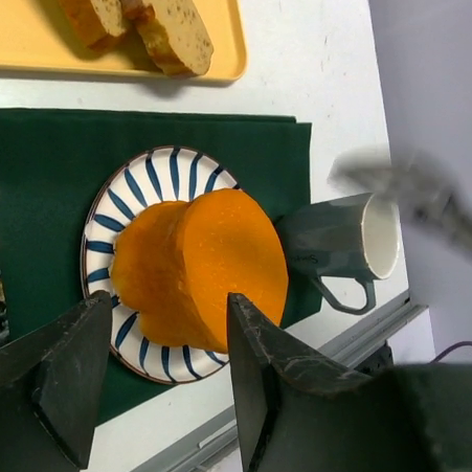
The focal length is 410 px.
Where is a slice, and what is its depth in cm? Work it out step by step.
Position in the image: (98, 21)
Edges: (72, 26), (130, 26)
Size in pixels = 130 - 72 = 58 px
Actual size ≈ 4.3 cm
Distance from the camera = focal length × actual size / size in pixels = 410 × 4.3 / 58 = 30.4 cm
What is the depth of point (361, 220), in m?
0.37
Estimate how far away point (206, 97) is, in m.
0.41
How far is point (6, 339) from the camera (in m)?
0.26
